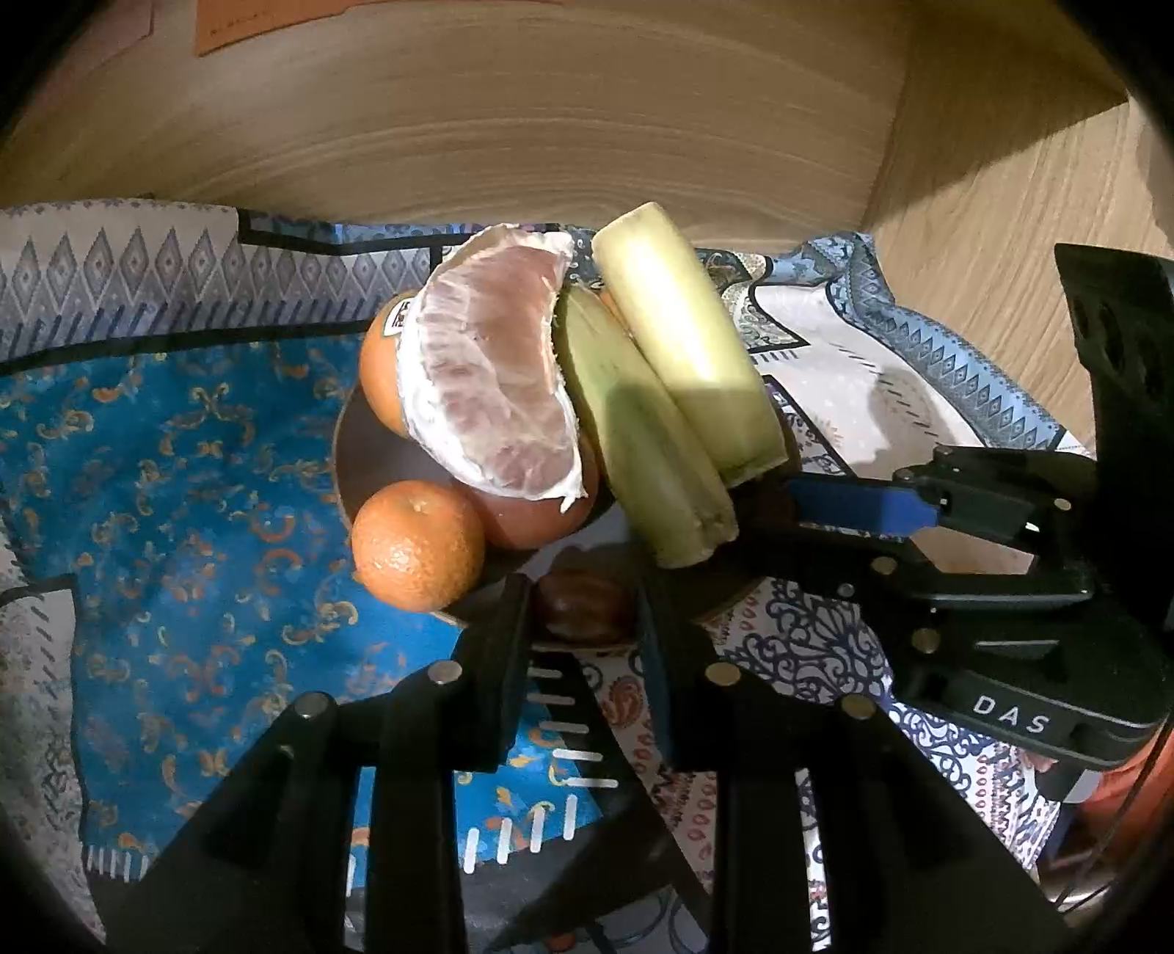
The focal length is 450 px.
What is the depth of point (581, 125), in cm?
21.3
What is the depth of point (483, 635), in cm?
9.2
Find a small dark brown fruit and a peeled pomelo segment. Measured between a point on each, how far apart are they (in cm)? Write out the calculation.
Small dark brown fruit: at (585, 607), depth ≈ 11.5 cm
Peeled pomelo segment: at (483, 392), depth ≈ 11.2 cm
Gap in the image plane ≈ 6.2 cm
Depth gap = 11.5 - 11.2 = 0.3 cm
Straight-line distance = √(gap in the image plane² + depth gap²) = √(6.2² + 0.3²) = 6.2 cm
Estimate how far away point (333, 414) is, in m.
0.197
